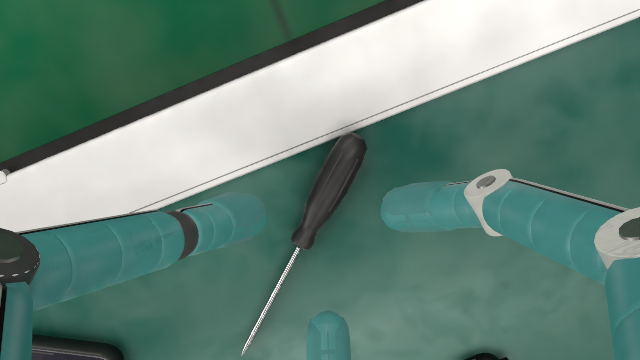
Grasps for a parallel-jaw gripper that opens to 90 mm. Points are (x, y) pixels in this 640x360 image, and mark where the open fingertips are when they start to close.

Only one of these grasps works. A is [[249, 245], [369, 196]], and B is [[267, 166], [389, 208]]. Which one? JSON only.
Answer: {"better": "B", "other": "slips"}

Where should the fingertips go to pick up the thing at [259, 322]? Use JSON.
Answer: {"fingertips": [[292, 178], [350, 214]]}

